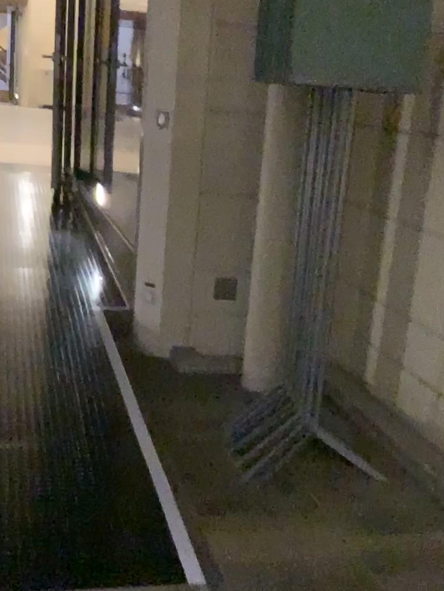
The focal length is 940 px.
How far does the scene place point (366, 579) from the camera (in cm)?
276

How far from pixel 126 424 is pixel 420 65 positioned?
71.9 inches

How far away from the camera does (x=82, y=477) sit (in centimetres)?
317

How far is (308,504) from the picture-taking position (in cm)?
326

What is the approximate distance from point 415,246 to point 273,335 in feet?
2.52

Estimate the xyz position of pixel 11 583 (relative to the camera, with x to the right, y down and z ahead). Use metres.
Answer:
(-0.57, 0.78, 2.52)

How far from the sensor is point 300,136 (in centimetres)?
418

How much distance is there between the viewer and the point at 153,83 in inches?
189

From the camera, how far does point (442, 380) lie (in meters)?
3.87

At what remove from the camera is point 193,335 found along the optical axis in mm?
4925

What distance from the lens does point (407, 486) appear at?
349cm

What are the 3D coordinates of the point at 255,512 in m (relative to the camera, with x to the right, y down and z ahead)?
(0.11, 0.74, 3.16)

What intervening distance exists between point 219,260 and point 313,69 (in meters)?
1.80

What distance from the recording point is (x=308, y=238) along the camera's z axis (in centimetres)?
419

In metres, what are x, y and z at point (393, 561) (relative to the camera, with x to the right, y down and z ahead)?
(0.53, 0.83, 2.88)
